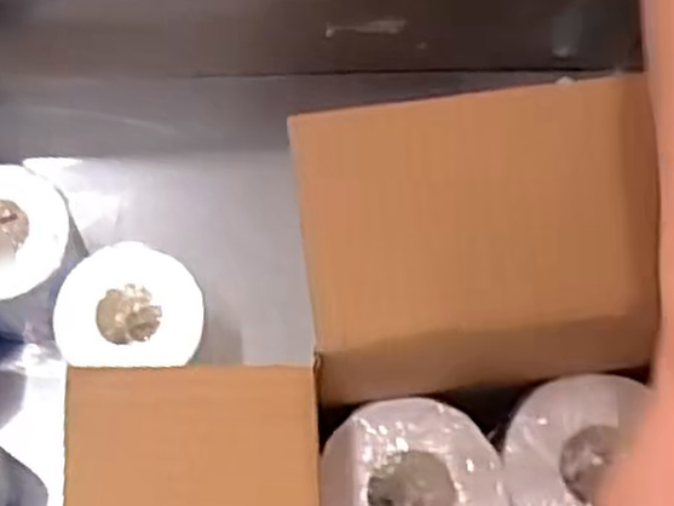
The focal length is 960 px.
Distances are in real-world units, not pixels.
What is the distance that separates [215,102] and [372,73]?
0.452ft

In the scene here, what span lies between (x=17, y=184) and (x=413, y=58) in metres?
0.352

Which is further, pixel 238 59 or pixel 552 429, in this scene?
pixel 238 59

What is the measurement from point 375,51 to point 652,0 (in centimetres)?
52.3

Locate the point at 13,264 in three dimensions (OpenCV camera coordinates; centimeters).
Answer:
(-21.9, 0.8, 63.6)

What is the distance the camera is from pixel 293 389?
1.299 feet

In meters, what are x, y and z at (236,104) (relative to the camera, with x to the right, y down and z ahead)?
(-0.087, -0.128, 0.826)

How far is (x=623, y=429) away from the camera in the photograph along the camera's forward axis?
50.6 centimetres

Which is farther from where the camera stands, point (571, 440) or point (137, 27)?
point (137, 27)

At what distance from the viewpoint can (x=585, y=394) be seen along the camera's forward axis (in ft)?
1.672

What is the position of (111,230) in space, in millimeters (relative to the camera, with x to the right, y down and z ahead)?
(-179, -18, 751)

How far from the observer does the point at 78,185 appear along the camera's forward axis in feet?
2.441

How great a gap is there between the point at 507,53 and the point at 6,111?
43.2cm

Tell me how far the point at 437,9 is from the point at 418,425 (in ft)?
1.232

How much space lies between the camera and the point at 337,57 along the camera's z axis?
81.9cm

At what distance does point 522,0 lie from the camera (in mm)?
748

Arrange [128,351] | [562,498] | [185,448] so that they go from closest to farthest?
[185,448] < [562,498] < [128,351]

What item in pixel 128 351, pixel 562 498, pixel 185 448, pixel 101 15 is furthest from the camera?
pixel 101 15

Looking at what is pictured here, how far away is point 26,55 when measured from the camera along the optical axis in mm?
795

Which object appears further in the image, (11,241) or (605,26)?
(605,26)

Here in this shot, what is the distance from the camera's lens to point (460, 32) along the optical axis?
787 millimetres

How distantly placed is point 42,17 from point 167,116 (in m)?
0.129

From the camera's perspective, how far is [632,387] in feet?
1.678
